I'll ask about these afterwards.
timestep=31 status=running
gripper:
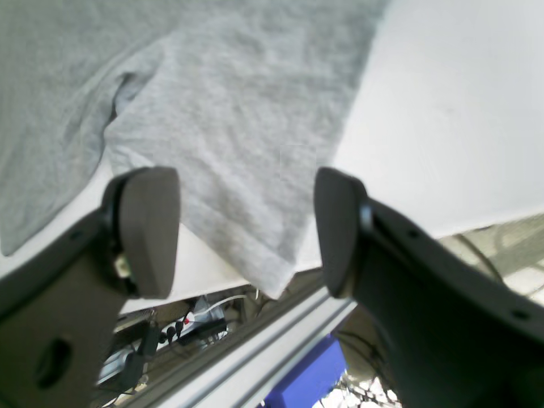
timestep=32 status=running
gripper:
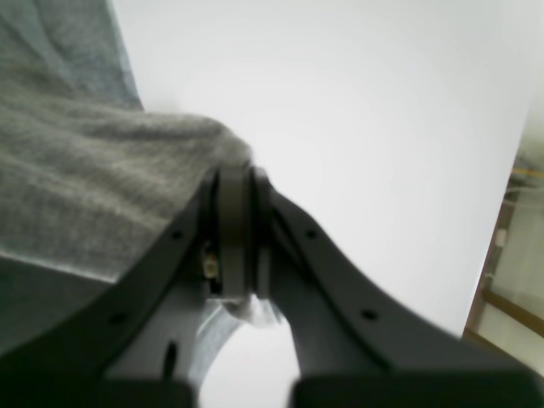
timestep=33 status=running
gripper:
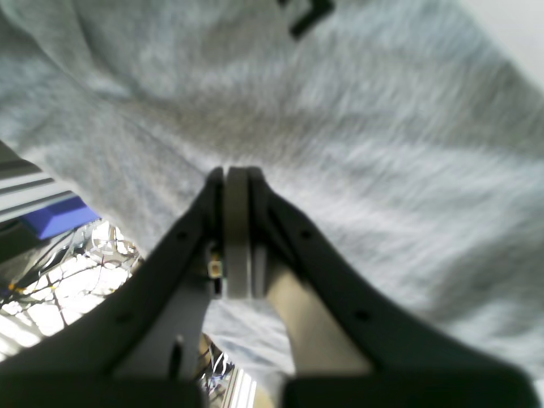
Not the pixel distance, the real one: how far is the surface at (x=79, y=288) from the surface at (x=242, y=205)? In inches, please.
Around 50.2 in.
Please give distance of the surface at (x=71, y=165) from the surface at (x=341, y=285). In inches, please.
Around 6.9 in.
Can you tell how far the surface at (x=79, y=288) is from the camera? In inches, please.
Around 43.4 in.
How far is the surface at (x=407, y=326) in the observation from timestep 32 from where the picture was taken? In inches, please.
Around 2.3 in.
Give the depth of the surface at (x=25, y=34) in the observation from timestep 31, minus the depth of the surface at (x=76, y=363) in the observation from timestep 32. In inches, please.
11.9 in.
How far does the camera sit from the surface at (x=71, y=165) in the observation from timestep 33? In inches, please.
Around 6.9 in.
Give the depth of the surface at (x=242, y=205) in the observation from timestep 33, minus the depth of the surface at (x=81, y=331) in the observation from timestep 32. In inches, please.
1.7 in.
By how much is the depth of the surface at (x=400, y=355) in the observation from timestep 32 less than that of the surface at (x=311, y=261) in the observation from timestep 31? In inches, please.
4.9 in.
